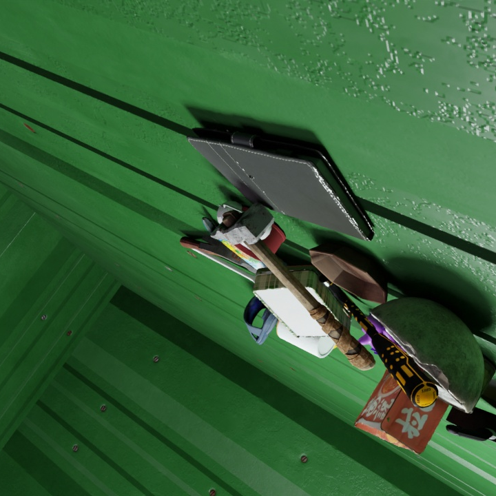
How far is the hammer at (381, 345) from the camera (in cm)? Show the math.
Edges: (320, 279), (434, 404)
Real size across the line of sight ≈ 24.3 cm
Size in the image = √((434 − 320)² + (404 − 279)²) = 169 px
Focal length ≈ 630 px
Distance = focal length × real size / size in the image = 630 × 24.3 / 169 = 90.6 cm
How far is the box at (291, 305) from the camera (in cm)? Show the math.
Edges: (261, 271), (324, 335)
Real size across the line of sight ≈ 15.8 cm
Size in the image = √((324 − 261)² + (335 − 271)²) = 90 px
Distance = focal length × real size / size in the image = 630 × 15.8 / 90 = 110.6 cm
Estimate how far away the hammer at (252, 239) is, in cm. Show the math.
Edges: (221, 220), (375, 361)
Real size across the line of sight ≈ 30.1 cm
Size in the image = √((375 − 221)² + (361 − 220)²) = 209 px
Distance = focal length × real size / size in the image = 630 × 30.1 / 209 = 90.7 cm
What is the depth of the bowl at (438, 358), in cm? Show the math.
Edges: (381, 304), (471, 411)
Real size across the line of sight ≈ 18.4 cm
Size in the image = √((471 − 381)² + (411 − 304)²) = 140 px
Distance = focal length × real size / size in the image = 630 × 18.4 / 140 = 82.8 cm
